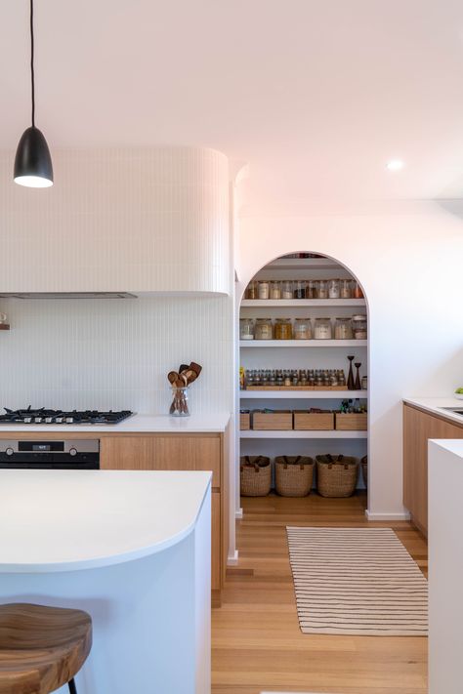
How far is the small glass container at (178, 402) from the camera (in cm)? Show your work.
Edges: (179, 387), (179, 416)
Actual size ≈ 18.3 cm
Apparent size = 416 - 387 = 29 px
Focal length ≈ 500 px
Distance from the camera = focal length × actual size / apparent size = 500 × 18.3 / 29 = 315.5 cm
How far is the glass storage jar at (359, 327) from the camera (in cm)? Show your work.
Edges: (359, 314), (359, 340)
Actual size ≈ 23.7 cm
Apparent size = 340 - 314 = 26 px
Distance from the camera = focal length × actual size / apparent size = 500 × 23.7 / 26 = 455.8 cm
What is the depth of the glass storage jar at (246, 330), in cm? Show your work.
Edges: (246, 318), (246, 340)
Actual size ≈ 20.3 cm
Apparent size = 340 - 318 = 22 px
Distance from the camera = focal length × actual size / apparent size = 500 × 20.3 / 22 = 461.4 cm
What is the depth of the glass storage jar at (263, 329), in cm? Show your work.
Edges: (263, 318), (263, 340)
Actual size ≈ 20.4 cm
Apparent size = 340 - 318 = 22 px
Distance from the camera = focal length × actual size / apparent size = 500 × 20.4 / 22 = 463.6 cm
